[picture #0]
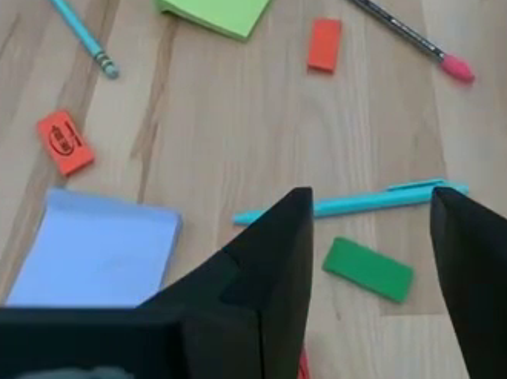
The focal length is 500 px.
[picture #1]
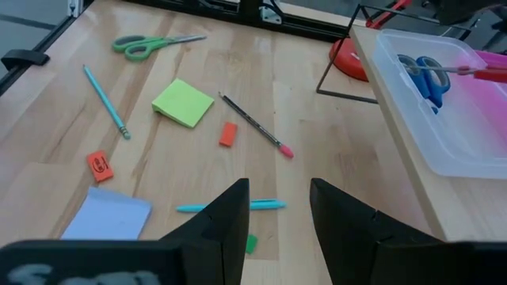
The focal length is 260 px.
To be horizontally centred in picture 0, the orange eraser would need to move right.
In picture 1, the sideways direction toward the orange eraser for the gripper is left.
